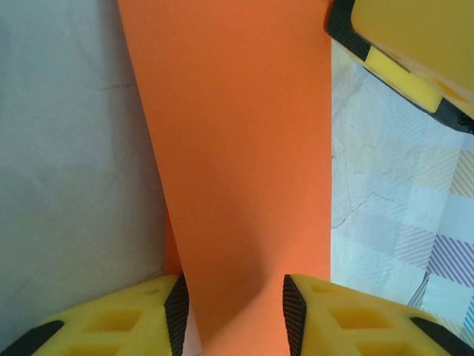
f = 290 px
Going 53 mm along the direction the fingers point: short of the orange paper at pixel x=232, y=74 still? no
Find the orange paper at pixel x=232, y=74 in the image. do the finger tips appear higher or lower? lower
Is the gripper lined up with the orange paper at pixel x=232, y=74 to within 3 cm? no
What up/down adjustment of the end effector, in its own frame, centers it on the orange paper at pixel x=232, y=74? up 62 mm
